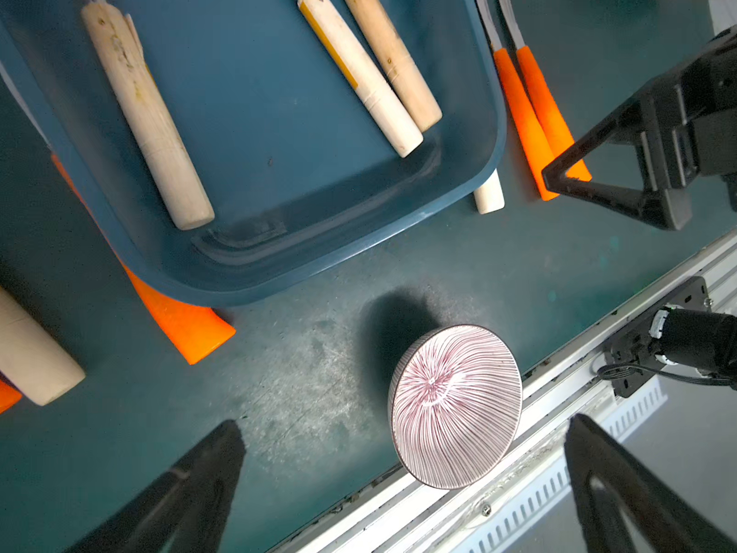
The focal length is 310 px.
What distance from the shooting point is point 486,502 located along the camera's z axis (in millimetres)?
303

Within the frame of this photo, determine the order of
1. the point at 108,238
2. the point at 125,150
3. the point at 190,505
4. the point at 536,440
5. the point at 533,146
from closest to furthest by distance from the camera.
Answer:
the point at 190,505
the point at 108,238
the point at 125,150
the point at 533,146
the point at 536,440

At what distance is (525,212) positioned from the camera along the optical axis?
1.015 ft

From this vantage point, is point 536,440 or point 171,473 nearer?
point 171,473

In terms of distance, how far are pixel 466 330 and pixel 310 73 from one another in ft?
0.723

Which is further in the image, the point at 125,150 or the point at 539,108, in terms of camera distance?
the point at 539,108

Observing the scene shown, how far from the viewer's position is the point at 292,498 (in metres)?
0.253

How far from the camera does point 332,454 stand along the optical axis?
0.854 ft

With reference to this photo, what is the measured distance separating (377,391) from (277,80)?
9.59 inches

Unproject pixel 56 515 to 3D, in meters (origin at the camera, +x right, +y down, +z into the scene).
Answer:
(-0.192, 0.139, 0.211)

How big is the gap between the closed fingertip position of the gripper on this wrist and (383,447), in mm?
199

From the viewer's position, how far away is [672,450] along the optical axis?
38.6 centimetres

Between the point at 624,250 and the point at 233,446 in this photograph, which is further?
the point at 624,250

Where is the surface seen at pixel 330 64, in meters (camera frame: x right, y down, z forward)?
(-0.029, -0.155, 0.242)

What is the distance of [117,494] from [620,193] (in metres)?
0.352

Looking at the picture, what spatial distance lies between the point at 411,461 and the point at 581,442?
0.166 m

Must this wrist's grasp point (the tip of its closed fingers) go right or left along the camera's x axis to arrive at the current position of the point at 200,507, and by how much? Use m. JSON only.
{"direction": "left", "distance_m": 0.048}

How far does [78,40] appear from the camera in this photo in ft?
0.645

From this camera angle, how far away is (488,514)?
0.304m

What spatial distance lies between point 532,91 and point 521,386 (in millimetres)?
261

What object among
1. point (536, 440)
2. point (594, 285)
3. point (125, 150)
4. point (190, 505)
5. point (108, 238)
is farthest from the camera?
point (594, 285)

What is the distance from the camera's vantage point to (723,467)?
1.407 ft

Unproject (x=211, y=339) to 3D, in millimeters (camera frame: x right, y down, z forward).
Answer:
(-102, 38, 214)

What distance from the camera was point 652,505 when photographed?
0.061 metres

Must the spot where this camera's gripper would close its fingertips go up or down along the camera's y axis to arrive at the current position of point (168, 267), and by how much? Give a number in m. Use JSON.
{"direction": "up", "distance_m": 0.054}

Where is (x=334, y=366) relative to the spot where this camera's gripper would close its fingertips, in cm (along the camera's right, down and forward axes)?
(-3.5, 2.0, 16.2)

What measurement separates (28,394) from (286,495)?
0.560 feet
